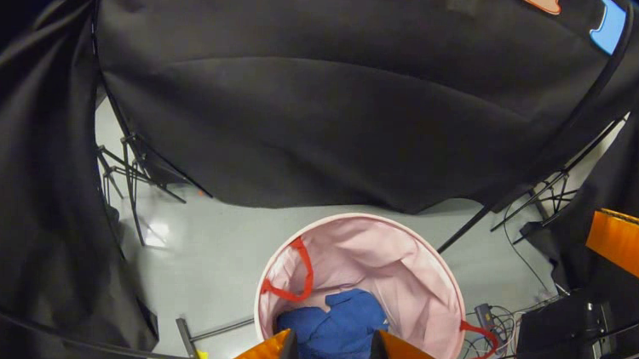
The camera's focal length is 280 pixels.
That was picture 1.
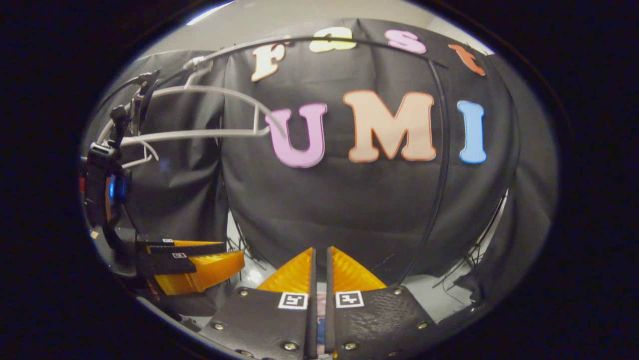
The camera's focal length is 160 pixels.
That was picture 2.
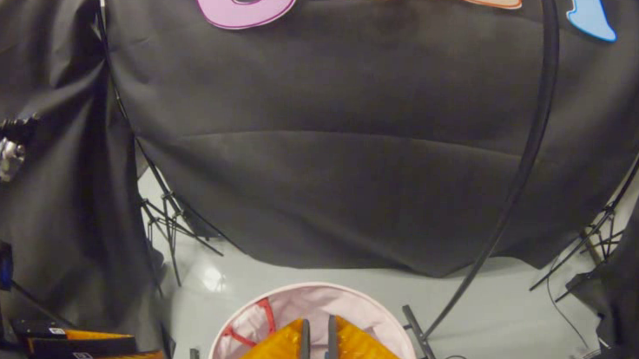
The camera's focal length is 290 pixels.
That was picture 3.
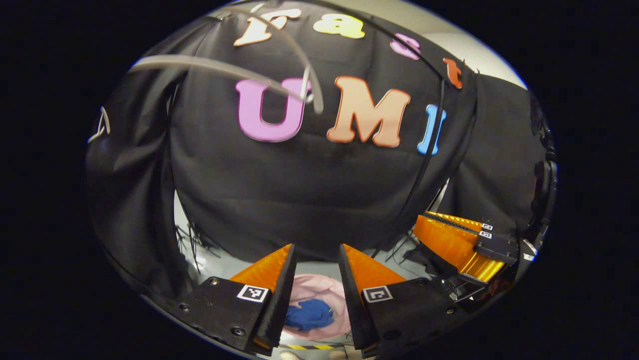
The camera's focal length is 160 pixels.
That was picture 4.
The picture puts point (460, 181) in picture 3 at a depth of 609 mm.
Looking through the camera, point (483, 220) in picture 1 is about 1107 mm away.
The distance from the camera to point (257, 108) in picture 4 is 517 mm.
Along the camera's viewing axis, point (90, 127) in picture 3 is 561 mm out.
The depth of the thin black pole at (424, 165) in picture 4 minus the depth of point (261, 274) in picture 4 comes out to 269 mm.
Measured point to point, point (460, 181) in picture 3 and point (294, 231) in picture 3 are 526 mm apart.
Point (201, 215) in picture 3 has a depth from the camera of 928 mm.
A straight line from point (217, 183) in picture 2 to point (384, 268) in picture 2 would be 1084 mm long.
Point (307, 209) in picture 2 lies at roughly 710 mm from the camera.
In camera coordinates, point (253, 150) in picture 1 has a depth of 769 mm.
